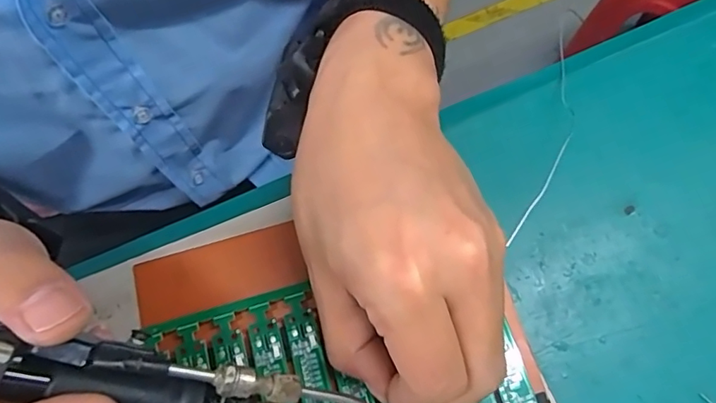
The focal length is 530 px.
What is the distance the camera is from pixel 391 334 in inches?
6.93

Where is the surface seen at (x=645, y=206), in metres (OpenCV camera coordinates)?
(0.147, 0.002, 0.264)

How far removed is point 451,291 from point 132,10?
0.23 meters

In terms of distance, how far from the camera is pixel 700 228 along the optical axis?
0.26 m

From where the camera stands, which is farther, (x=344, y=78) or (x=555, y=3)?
(x=555, y=3)

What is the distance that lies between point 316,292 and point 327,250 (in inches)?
1.12

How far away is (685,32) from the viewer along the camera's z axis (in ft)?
0.96

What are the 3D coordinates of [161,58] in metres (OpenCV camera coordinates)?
(-0.117, -0.085, 0.326)

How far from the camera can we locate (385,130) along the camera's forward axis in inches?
7.88

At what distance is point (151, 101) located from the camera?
0.34m

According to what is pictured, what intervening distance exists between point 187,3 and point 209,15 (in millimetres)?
20

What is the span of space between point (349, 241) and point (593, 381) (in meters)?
0.14

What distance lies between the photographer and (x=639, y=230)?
0.26m

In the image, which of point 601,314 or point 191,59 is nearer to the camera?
point 601,314

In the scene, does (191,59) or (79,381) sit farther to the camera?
(191,59)

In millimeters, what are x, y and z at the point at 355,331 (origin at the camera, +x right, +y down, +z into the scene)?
(-1, 52, 211)

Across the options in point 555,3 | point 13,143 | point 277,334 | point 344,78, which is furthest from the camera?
point 555,3

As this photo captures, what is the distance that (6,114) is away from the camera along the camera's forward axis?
1.029ft

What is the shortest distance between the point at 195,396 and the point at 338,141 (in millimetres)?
103

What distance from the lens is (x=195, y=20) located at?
12.67 inches

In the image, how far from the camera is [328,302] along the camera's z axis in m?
0.21

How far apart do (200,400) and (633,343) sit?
0.634 ft

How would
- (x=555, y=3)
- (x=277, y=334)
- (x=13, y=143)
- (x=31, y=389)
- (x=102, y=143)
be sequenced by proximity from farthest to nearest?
(x=555, y=3) > (x=102, y=143) > (x=13, y=143) > (x=277, y=334) > (x=31, y=389)
